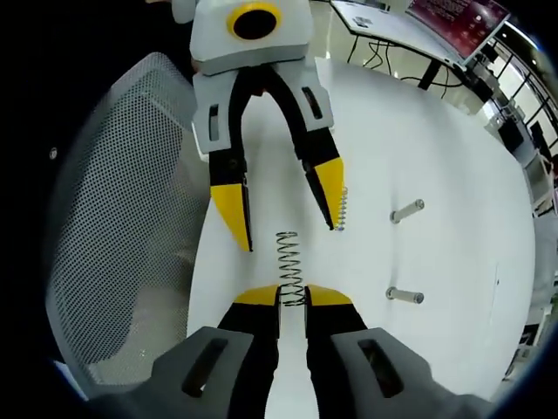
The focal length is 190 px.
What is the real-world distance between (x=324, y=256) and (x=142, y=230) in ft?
0.701

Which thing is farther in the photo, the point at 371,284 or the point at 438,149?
the point at 438,149

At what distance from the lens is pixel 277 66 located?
0.102m

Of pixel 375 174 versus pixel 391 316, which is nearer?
pixel 391 316

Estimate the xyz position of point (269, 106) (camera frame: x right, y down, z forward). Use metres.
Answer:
(-0.027, -0.164, 0.272)

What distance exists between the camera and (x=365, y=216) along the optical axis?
212 mm

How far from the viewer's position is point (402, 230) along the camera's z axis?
0.207 m

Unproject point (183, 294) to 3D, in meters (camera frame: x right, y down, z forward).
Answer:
(-0.147, 0.127, 0.212)

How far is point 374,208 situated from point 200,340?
0.737 ft

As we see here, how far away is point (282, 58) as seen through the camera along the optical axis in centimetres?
9.8

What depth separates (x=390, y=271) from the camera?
0.622 feet

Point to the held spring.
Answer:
[288, 253]

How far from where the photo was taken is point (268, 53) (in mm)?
89

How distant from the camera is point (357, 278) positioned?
18.9cm

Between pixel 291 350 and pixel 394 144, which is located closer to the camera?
pixel 291 350

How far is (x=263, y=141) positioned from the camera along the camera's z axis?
24.7cm

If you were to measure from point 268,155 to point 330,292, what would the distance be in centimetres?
19.2

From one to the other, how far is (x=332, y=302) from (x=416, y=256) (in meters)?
0.187
